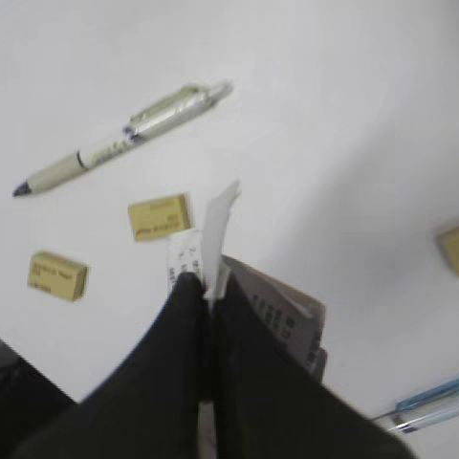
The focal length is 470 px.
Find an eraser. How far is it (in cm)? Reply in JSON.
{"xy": [54, 274], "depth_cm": 28.6}
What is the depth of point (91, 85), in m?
0.26
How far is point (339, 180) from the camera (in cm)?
24.2
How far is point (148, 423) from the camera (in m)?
0.06
